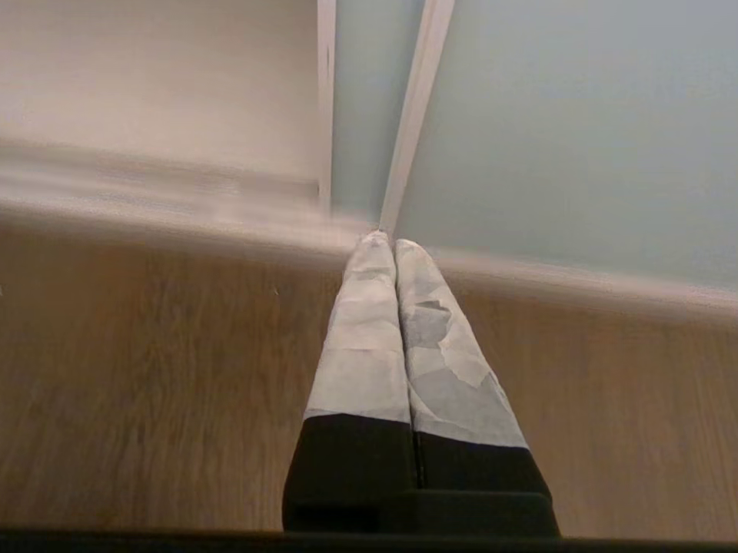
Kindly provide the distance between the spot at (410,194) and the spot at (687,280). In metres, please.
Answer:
0.442 m.
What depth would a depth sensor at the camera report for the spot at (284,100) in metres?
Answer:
0.787 m.
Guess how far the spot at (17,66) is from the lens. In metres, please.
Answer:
0.768 m.
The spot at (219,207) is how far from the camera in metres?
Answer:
0.710 m.
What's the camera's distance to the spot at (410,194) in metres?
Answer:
0.576 m.
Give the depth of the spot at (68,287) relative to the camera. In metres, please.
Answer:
0.712 m.
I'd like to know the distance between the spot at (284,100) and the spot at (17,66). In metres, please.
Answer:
0.439 m.
